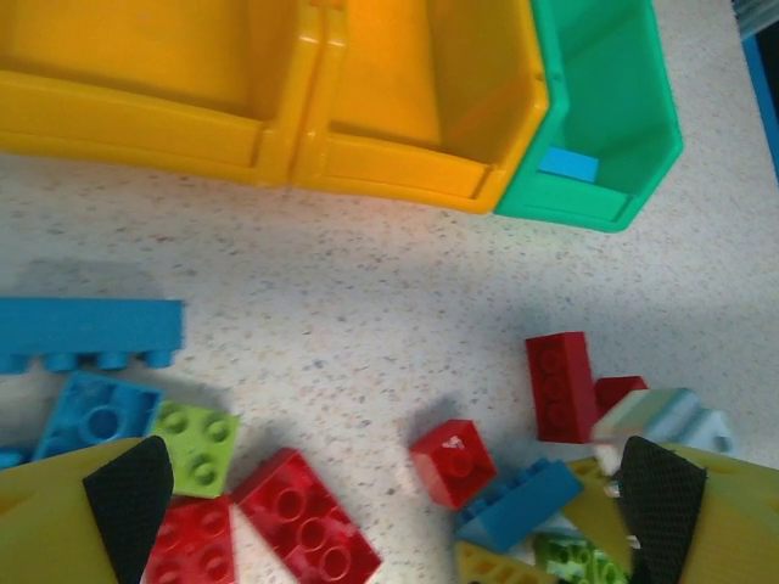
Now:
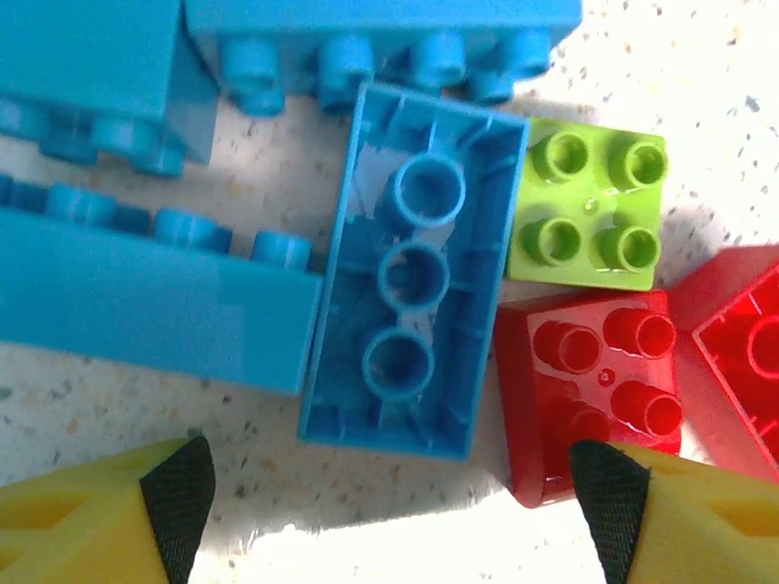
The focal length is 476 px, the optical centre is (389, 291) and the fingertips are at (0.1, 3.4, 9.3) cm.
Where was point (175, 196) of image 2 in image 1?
out of view
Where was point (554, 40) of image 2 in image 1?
[171, 355]
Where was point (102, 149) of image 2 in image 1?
out of view
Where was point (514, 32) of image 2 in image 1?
[150, 351]
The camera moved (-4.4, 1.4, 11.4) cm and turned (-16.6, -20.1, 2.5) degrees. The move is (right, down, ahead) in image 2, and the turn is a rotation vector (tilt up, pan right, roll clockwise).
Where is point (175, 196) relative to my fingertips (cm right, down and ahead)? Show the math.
In image 1: out of view, so can't triangulate
Estimated depth ≈ 9.9 cm
Right of the camera = (x - centre x) × depth / focal length = (175 - 389) × 9.9 / 476 = -4.5 cm
Down from the camera = (y - centre y) × depth / focal length = (196 - 291) × 9.9 / 476 = -2.0 cm
Offset = (right, down, depth) - fingertips = (-4.5, -2.0, 9.9) - (0.1, 3.4, 9.3) = (-4.6, -5.4, 0.6) cm
Is that point where the fingertips would close? no
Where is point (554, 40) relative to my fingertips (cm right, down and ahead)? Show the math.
In image 1: (171, 355)
Lens distortion: small
Corrected for the turn = (171, 355) rotated by (16.6, 20.1, -2.5) degrees = (352, 220)
Parallax in x = 352 - 554 = -202 px
Pixels from centre = 352 - 389 = -37 px
Depth = (focal length × move right - pixels from centre × move ahead) / parallax = (476 × (-4.4) - (-37) × 11.4) / (-202) = (-2094.4 - (-421.8)) / (-202) = -1672.6 / (-202) = 8.3 cm
Right of the camera = (x - centre x) × depth / focal length = (554 - 389) × 8.3 / 476 = 2.9 cm
Down from the camera = (y - centre y) × depth / focal length = (40 - 291) × 8.3 / 476 = -4.4 cm
Offset = (right, down, depth) - fingertips = (2.9, -4.4, 8.3) - (0.1, 3.4, 9.3) = (2.8, -7.8, -1.0) cm
Is that point where the fingertips would close? no
